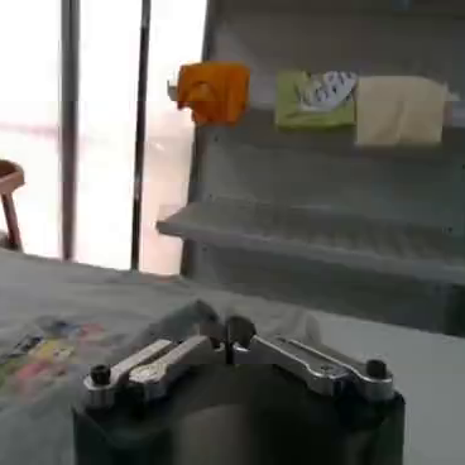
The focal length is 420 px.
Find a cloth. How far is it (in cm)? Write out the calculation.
Position in the image: (399, 100)
Endpoints: (356, 111), (444, 111)
Apparent size = 444 − 356 = 88 px
Actual size ≈ 18.8 cm
Depth = focal length × actual size / apparent size = 420 × 18.8 / 88 = 89.7 cm
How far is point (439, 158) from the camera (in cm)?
127.4
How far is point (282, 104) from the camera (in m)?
1.01
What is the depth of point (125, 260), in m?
1.92
